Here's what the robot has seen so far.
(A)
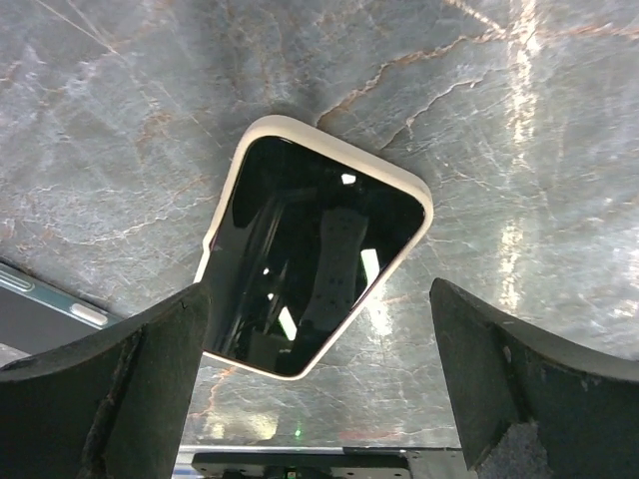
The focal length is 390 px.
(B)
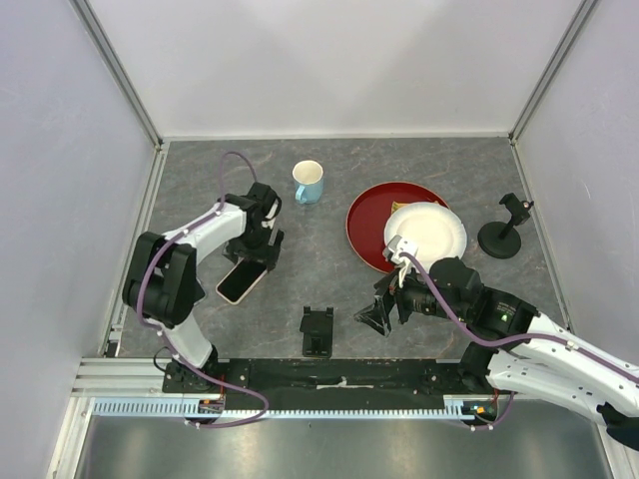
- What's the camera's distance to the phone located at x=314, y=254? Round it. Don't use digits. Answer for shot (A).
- Six inches.
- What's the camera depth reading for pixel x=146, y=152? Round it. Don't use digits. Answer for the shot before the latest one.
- Six inches.
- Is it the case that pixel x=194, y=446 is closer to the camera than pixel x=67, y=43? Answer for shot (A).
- Nope.
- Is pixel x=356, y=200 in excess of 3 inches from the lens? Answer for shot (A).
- Yep.
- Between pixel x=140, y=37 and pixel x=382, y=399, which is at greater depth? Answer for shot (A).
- Pixel x=382, y=399.
